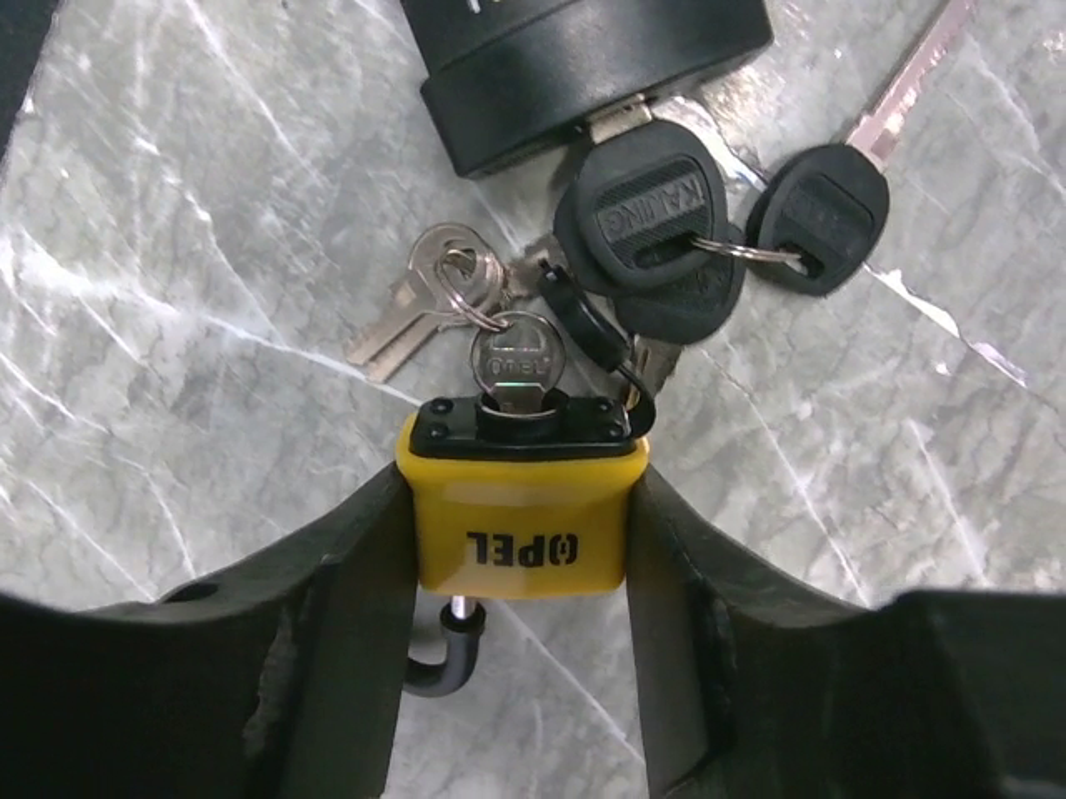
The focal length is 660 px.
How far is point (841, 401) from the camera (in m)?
0.150
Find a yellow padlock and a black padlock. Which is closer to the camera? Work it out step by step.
Yellow padlock: pixel (517, 523), depth: about 13.1 cm
Black padlock: pixel (523, 70), depth: about 10.3 cm
Depths: 10.3 < 13.1
Closer to the camera: black padlock
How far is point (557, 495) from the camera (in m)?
0.129
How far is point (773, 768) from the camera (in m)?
0.061
